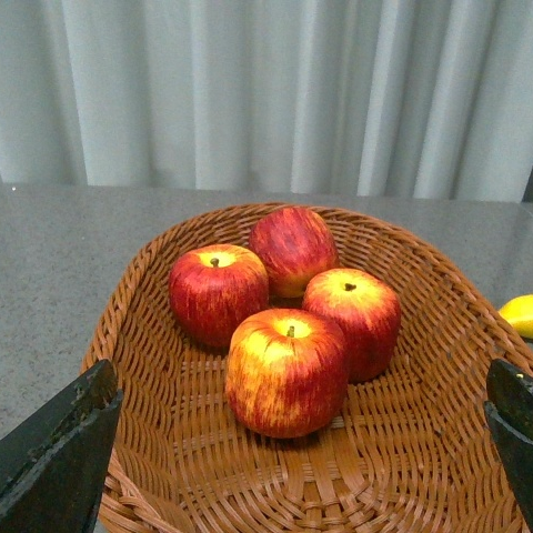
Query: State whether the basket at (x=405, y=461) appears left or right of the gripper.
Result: right
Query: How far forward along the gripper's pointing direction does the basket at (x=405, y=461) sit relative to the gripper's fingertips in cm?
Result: approx. 8.2 cm
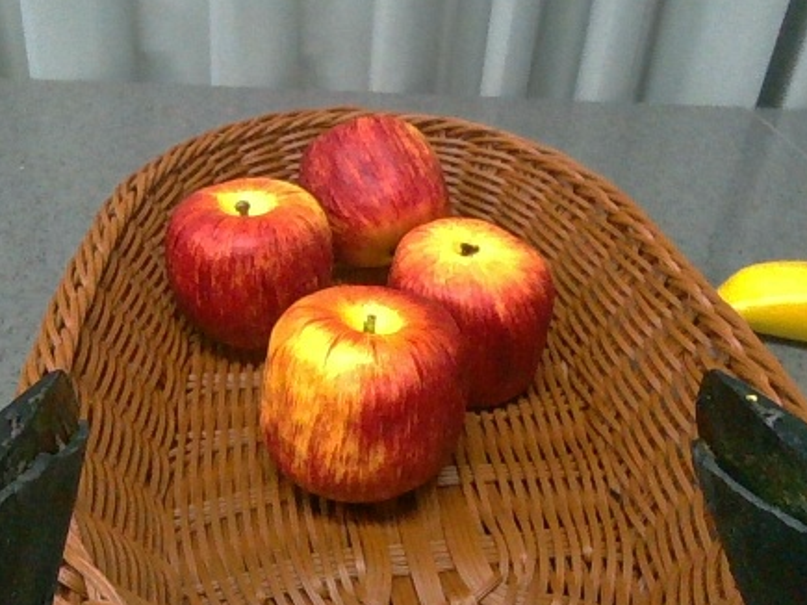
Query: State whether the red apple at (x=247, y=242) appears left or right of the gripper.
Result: left
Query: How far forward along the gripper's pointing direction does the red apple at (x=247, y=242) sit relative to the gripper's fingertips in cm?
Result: approx. 17.2 cm
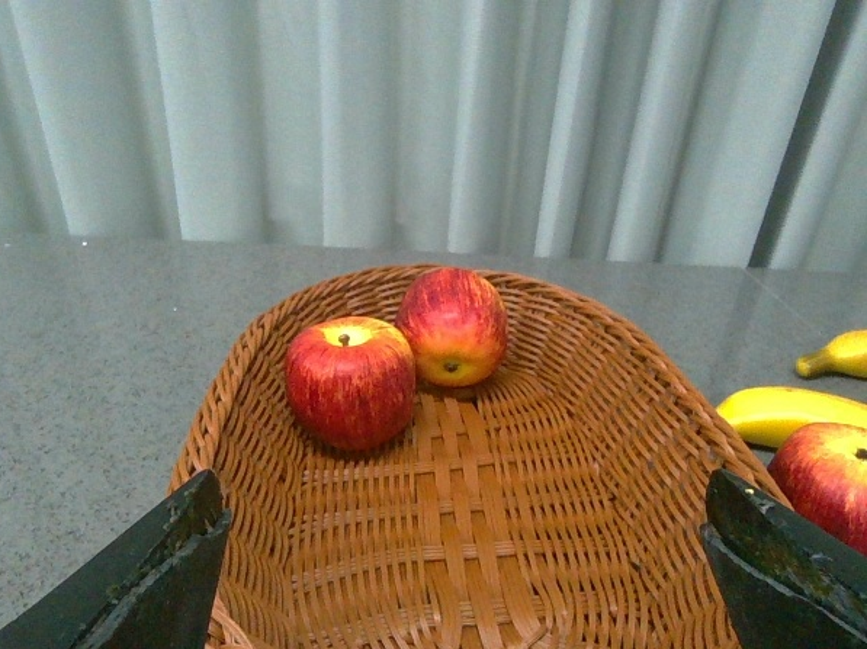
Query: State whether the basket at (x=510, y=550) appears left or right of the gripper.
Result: right
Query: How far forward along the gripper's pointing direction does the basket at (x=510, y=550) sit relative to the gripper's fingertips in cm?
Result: approx. 11.0 cm
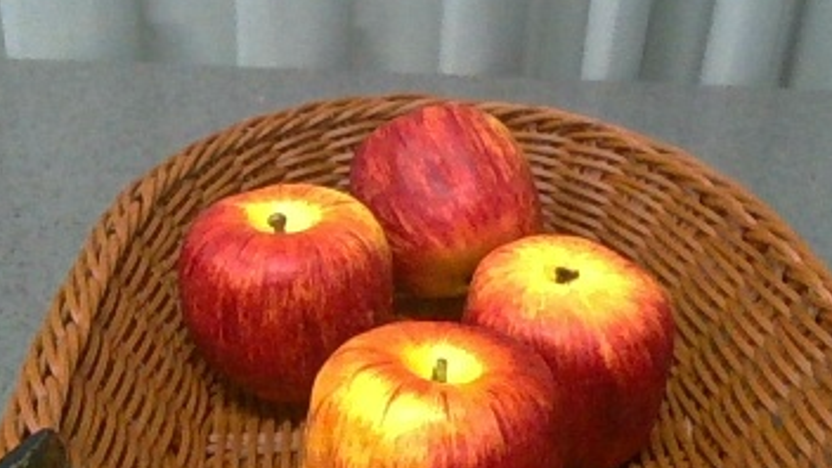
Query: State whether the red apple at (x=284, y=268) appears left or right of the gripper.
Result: left
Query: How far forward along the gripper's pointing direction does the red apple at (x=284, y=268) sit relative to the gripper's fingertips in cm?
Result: approx. 17.1 cm
